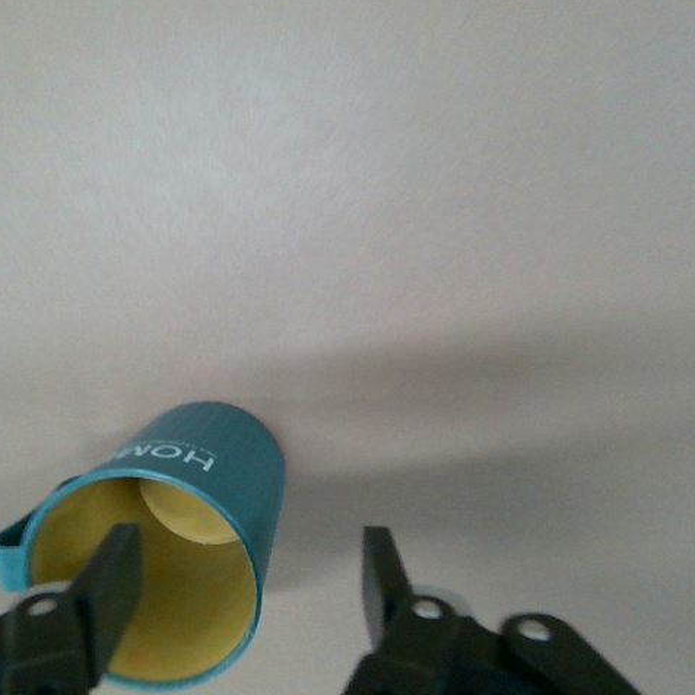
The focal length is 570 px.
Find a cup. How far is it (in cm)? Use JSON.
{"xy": [199, 479], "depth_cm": 18.9}
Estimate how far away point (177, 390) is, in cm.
27.3
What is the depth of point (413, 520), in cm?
27.1
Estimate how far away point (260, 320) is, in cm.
26.3
